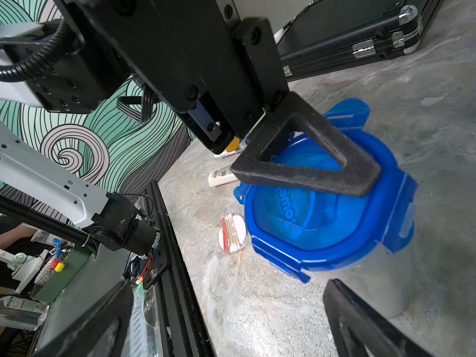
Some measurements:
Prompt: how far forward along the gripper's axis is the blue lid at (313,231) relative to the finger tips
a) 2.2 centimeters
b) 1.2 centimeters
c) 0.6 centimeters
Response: a

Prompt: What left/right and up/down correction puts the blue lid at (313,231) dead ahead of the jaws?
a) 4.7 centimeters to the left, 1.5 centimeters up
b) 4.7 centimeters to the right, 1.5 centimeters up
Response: b

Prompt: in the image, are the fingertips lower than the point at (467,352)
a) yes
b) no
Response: b

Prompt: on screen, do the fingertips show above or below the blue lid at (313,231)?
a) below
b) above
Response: a

